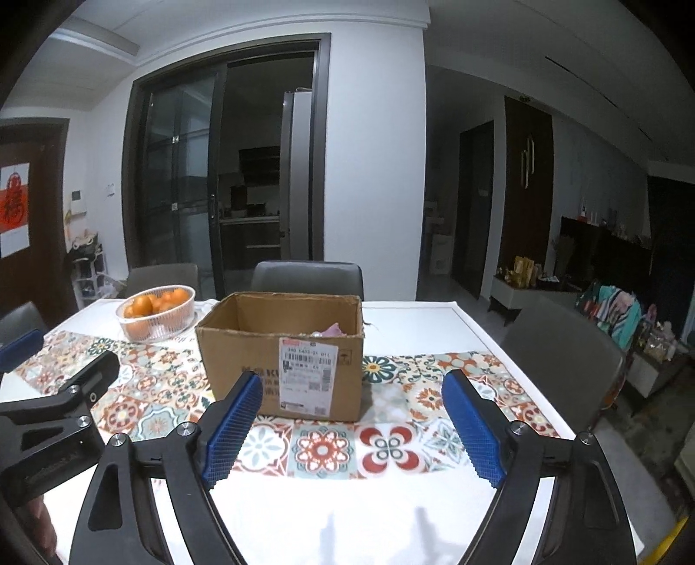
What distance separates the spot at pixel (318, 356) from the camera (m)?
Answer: about 0.328 m
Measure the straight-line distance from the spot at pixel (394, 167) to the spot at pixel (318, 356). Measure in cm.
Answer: about 140.0 cm
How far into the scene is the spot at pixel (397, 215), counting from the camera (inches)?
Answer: about 59.7 in
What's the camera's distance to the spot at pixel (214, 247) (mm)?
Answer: about 1628 mm
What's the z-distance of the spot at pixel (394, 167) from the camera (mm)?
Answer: about 1413 mm
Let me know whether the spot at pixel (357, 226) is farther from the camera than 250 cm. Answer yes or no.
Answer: no
